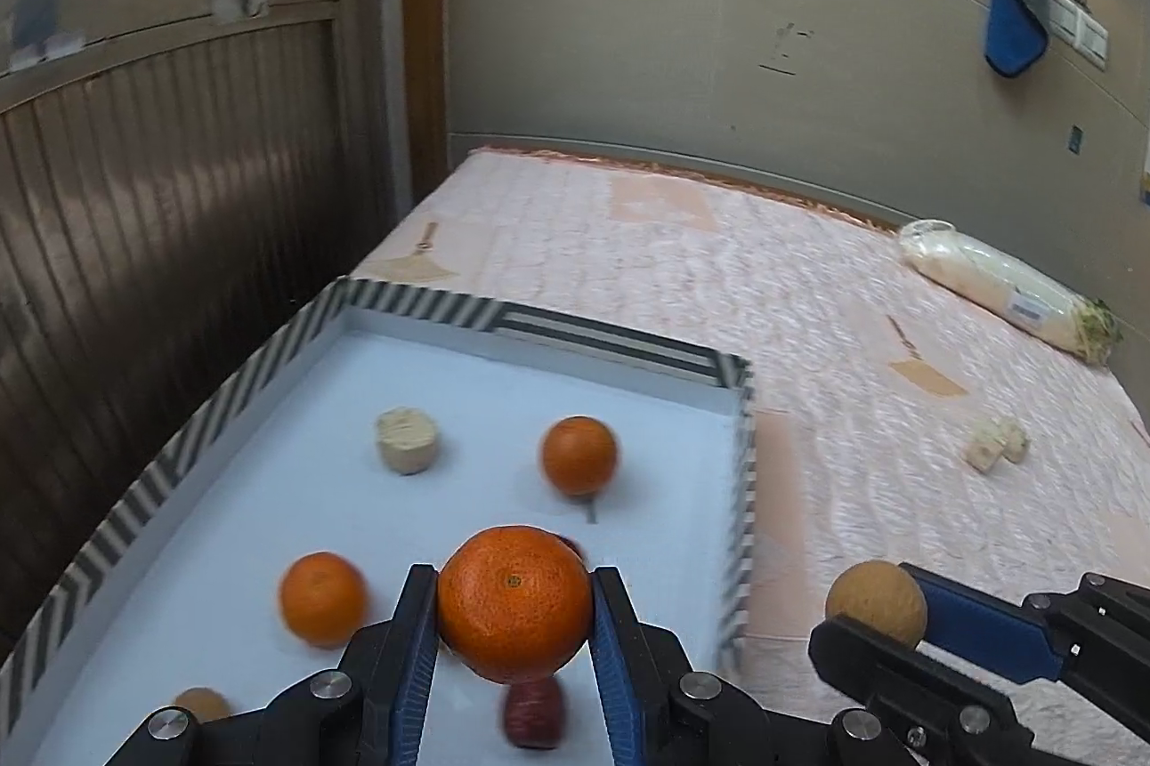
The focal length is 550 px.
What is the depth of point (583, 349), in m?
0.270
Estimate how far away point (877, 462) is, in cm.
25.0
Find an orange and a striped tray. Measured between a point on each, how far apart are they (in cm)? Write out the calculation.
Orange: pixel (515, 611), depth ≈ 10.1 cm
Striped tray: pixel (233, 399), depth ≈ 22.6 cm
Offset across the image ≈ 13.8 cm
Depth offset = 22.6 - 10.1 = 12.5 cm
Total distance = √(offset across the image² + depth offset²) = √(13.8² + 12.5²) = 18.6 cm
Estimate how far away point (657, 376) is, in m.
0.265
